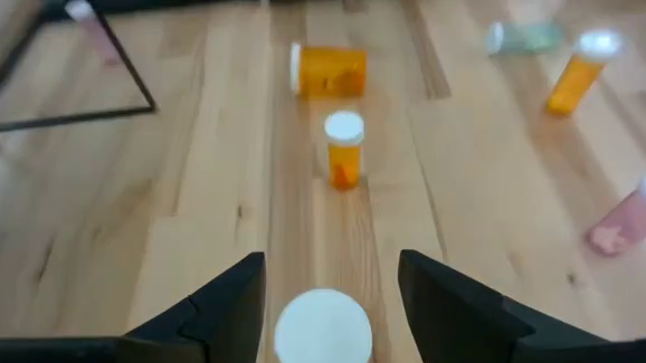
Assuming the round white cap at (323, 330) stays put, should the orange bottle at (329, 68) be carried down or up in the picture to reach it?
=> down
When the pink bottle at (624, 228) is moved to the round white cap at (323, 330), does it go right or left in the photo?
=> left
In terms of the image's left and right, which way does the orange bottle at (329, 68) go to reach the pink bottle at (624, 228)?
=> right
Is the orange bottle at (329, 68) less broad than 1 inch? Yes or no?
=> no
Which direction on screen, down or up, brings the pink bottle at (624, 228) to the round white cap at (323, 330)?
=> down
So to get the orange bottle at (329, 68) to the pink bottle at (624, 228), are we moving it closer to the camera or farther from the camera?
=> closer
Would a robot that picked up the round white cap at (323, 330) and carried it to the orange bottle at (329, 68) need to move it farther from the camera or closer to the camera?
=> farther
